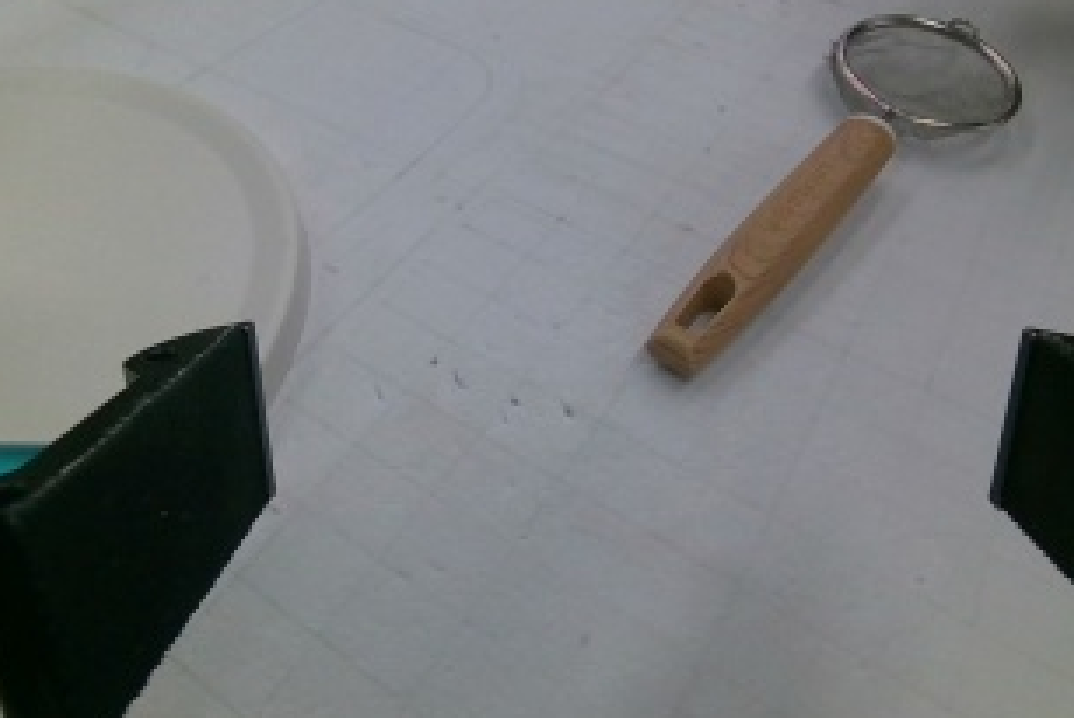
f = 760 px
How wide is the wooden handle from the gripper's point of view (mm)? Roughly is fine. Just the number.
21
